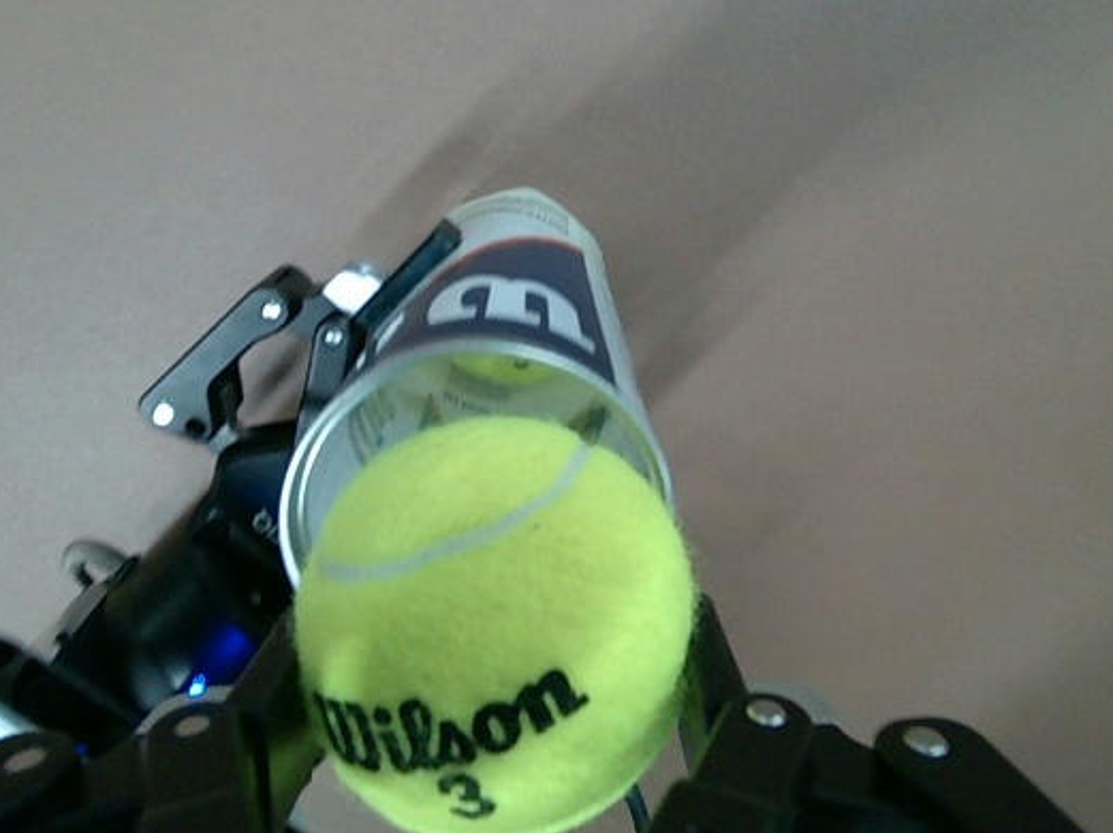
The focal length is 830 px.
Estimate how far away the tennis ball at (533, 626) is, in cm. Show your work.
Real size ≈ 6.1 cm
Endpoints: (295, 626), (691, 626)
Size in pixels = 691 − 295 = 396 px
Depth = focal length × real size / size in pixels = 830 × 6.1 / 396 = 12.8 cm
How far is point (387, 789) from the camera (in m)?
0.117
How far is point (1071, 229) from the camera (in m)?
0.353
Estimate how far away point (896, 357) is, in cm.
37.1
